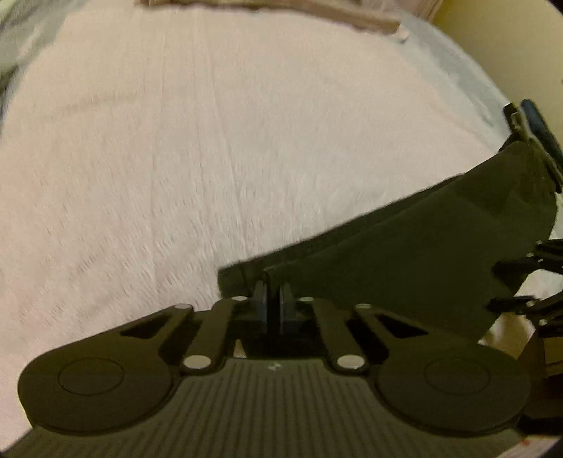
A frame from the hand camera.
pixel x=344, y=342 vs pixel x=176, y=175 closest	Pixel x=344, y=342.
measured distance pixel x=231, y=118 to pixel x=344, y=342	0.314 m.
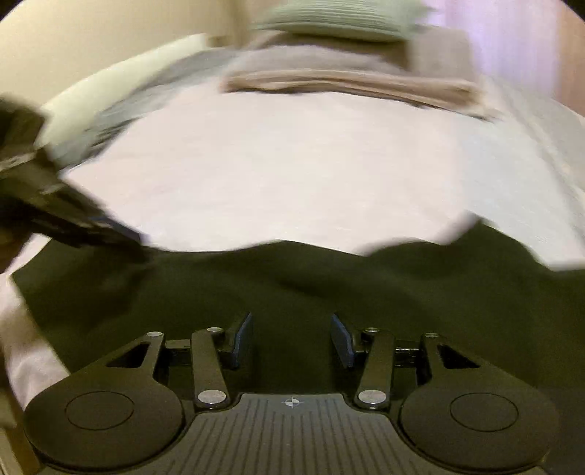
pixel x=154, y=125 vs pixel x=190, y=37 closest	Pixel x=154, y=125.
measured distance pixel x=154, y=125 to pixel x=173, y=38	1.105 m.
